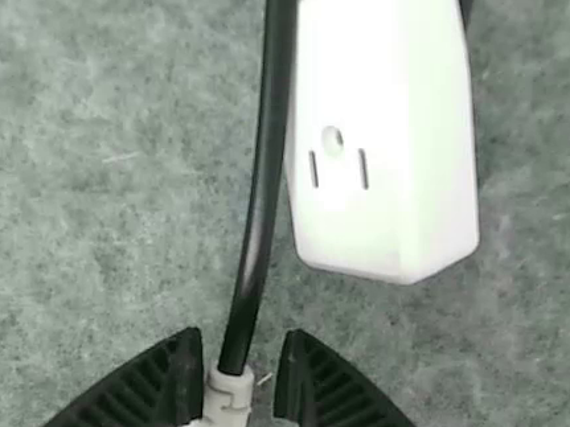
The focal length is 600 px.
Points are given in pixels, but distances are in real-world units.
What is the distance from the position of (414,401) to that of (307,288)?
1.52 inches

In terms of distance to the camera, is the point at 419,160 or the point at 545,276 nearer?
the point at 419,160

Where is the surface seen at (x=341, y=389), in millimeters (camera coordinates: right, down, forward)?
(10, 32, 109)

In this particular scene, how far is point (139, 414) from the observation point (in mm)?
98

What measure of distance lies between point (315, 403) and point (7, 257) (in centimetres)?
7.3

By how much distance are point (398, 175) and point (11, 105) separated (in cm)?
7.8

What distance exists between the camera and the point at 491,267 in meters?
0.14

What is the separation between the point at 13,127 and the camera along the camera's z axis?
0.397ft

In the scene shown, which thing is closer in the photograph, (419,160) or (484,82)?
(419,160)

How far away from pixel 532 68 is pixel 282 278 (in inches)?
2.66

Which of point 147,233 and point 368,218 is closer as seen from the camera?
point 368,218

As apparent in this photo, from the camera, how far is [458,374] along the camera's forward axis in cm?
14.3

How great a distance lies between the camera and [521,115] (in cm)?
13.3

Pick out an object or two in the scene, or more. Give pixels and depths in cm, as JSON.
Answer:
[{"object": "white outlet socket", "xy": [385, 110], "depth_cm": 10.3}]

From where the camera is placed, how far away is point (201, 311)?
0.13m

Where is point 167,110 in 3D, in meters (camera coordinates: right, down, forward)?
(-0.024, -0.021, 0.124)

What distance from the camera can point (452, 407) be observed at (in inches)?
5.71

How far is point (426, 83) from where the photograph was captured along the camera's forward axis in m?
0.10
